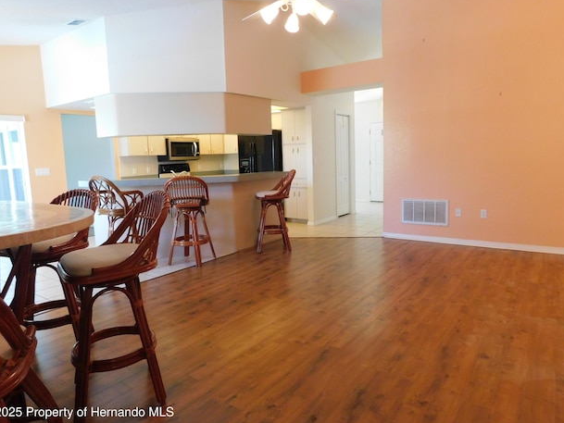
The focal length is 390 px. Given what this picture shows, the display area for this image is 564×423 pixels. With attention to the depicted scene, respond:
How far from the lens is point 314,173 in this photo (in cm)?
666

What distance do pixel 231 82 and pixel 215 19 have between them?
756mm

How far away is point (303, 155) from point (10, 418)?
18.4 feet

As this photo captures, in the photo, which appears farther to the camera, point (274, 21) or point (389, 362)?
point (274, 21)

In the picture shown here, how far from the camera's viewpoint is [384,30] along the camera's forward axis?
17.1 ft

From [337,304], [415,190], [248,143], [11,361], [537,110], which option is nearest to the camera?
[11,361]

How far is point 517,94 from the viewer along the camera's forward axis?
4.50m

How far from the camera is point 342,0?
5215 mm

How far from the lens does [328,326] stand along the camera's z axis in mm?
2750

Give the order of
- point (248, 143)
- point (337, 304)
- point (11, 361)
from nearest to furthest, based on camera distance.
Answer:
point (11, 361) → point (337, 304) → point (248, 143)

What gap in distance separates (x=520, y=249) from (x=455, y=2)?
3103 millimetres

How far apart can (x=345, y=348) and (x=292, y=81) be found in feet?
15.2

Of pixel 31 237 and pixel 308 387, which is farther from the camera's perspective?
pixel 308 387

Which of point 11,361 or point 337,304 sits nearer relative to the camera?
point 11,361

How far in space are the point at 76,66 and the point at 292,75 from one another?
3119mm

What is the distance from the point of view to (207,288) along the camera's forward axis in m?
3.63

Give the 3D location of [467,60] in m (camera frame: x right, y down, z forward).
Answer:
(2.26, -1.84, 4.74)

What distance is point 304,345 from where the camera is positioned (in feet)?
8.15

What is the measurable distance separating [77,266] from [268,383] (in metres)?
1.14

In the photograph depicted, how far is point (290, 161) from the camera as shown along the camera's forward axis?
272 inches

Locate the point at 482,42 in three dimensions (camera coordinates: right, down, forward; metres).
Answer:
(2.39, -2.02, 4.63)

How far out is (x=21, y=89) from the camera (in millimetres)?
5889

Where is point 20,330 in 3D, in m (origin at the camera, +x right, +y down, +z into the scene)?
(-0.77, 0.35, 1.14)
